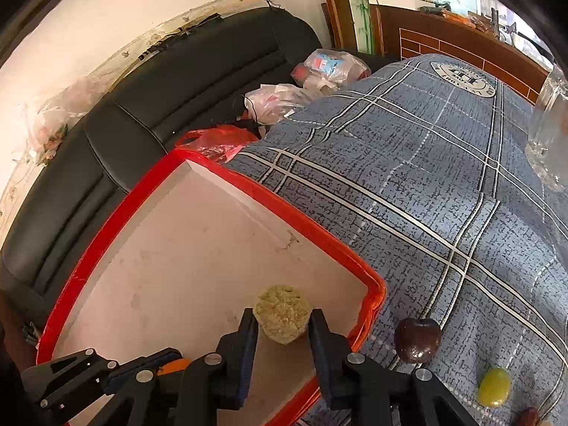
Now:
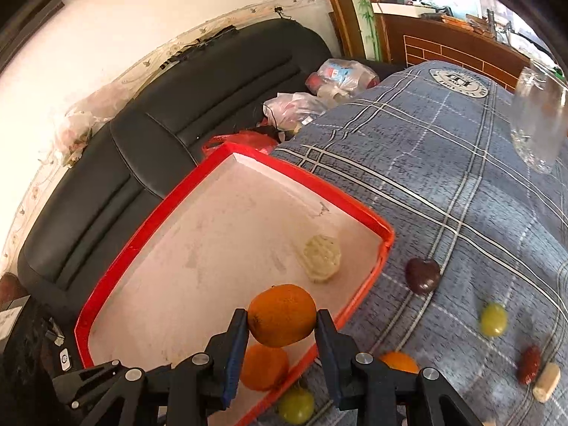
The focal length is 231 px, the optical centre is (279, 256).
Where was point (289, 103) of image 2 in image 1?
[271, 95]
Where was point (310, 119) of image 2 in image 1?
[292, 112]
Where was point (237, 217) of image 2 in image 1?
[185, 246]
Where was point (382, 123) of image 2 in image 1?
[375, 121]
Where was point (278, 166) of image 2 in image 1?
[236, 180]
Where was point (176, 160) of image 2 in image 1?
[150, 156]
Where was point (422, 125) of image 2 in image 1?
[424, 126]
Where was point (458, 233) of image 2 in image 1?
[466, 275]
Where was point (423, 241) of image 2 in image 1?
[422, 287]
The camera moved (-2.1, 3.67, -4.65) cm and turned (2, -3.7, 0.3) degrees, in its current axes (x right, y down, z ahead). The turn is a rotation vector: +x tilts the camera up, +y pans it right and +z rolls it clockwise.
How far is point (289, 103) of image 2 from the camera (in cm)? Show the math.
Same point in image 1: (271, 95)
Lens distortion: too large to triangulate
Estimated depth ≈ 62.8 cm
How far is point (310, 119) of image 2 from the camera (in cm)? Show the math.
Same point in image 1: (292, 112)
Lens distortion: too large to triangulate
Estimated depth ≈ 61.4 cm
